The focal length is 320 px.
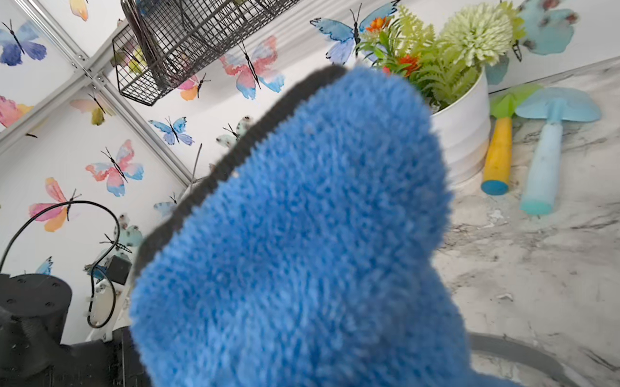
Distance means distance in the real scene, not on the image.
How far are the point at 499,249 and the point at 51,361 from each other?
41.4 centimetres

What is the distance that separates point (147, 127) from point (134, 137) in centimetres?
4.6

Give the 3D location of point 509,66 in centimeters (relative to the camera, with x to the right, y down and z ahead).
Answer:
(28.6, -17.4, 52.4)

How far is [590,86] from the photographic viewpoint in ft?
1.457

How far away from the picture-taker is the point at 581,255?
322 millimetres

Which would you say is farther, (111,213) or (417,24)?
(111,213)

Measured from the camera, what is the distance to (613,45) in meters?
0.470

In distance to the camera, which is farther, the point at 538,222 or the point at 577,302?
the point at 538,222

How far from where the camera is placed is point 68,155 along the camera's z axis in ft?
2.298

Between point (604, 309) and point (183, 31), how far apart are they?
0.626 meters

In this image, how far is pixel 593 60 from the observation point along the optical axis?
1.597ft

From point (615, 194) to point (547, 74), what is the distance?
237 mm

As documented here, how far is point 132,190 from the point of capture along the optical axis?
827 millimetres

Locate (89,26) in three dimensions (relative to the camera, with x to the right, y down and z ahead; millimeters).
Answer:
(-514, -365, 664)

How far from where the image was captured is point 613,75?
1.436 ft

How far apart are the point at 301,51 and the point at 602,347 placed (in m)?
0.526

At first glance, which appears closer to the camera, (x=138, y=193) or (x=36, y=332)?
(x=36, y=332)

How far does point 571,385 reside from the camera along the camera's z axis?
267mm

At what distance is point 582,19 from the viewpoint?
46.6cm

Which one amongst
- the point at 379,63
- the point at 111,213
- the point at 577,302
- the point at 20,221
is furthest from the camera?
the point at 111,213

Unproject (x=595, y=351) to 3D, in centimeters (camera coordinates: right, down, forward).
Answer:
(20.4, 10.8, 27.4)

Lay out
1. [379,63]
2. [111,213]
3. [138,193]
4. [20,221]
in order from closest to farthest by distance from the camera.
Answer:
[379,63]
[20,221]
[111,213]
[138,193]

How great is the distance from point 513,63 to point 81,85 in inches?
34.71
